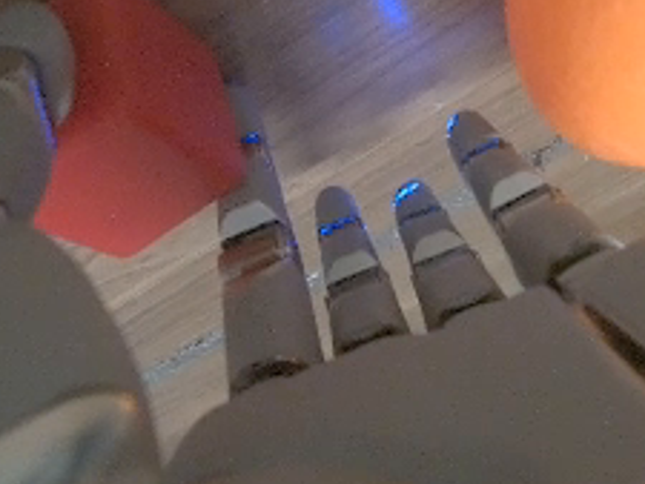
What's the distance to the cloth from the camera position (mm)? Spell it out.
Can't see any cloth
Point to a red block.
(133, 110)
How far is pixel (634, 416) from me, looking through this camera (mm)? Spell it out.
Sixty millimetres
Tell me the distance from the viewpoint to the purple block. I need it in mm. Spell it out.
Not found
